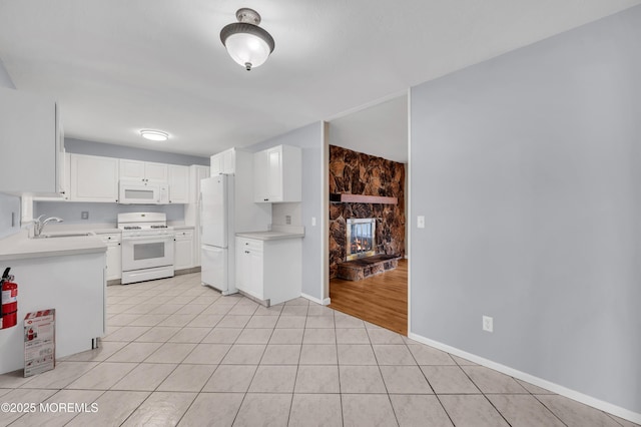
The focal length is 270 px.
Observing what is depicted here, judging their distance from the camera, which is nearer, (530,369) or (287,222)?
(530,369)

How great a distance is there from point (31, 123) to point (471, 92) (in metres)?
3.42

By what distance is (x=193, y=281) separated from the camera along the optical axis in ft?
15.0

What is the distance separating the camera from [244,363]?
2.13m

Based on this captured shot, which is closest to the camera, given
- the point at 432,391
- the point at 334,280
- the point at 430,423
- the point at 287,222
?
the point at 430,423

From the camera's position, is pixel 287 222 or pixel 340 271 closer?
pixel 287 222

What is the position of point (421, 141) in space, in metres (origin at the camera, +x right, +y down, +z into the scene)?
(0.95, -0.67, 2.50)

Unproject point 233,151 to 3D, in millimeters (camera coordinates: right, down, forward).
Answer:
(-1266, -900, 3887)

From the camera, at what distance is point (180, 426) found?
4.92 feet

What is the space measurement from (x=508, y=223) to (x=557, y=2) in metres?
1.36

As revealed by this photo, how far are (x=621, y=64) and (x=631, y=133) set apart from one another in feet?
1.40

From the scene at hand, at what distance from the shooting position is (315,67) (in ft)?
7.30

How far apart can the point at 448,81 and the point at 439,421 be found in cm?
252

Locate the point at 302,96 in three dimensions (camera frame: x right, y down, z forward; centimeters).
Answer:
(-18, -122, 279)

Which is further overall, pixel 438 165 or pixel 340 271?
pixel 340 271

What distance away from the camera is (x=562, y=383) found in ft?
5.80

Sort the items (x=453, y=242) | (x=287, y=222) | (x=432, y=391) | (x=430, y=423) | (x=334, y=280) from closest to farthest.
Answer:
(x=430, y=423), (x=432, y=391), (x=453, y=242), (x=287, y=222), (x=334, y=280)

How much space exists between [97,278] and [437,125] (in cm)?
328

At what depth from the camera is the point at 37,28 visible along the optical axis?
5.71ft

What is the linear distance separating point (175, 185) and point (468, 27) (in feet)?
16.6

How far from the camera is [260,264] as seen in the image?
11.1ft

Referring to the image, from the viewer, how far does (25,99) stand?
1974 mm

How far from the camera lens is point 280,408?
1647mm
